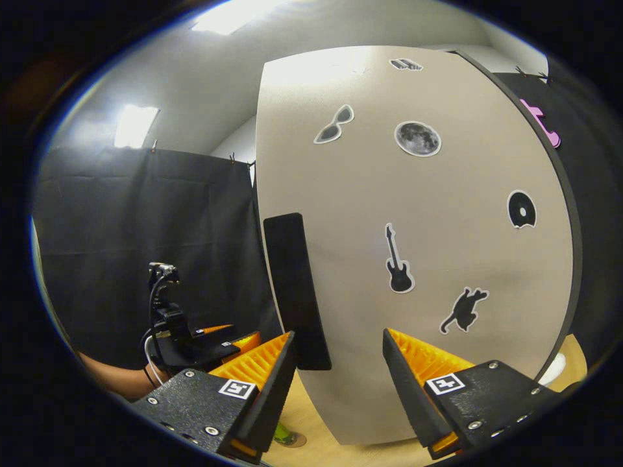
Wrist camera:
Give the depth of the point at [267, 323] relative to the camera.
approx. 923 mm
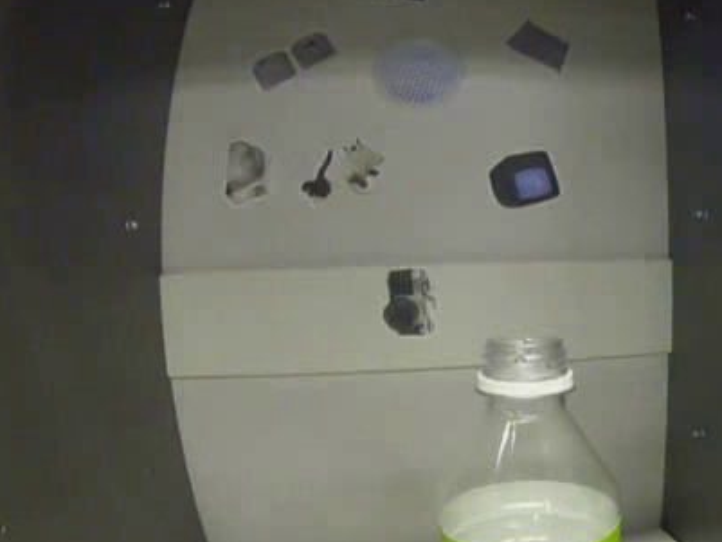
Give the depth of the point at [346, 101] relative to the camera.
approx. 393 mm
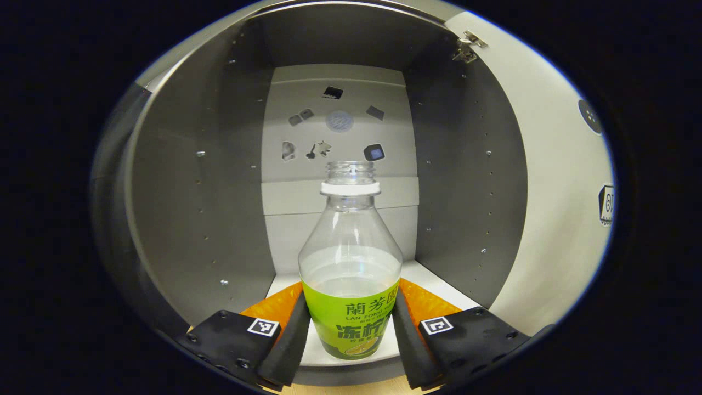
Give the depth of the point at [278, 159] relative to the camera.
approx. 351 mm
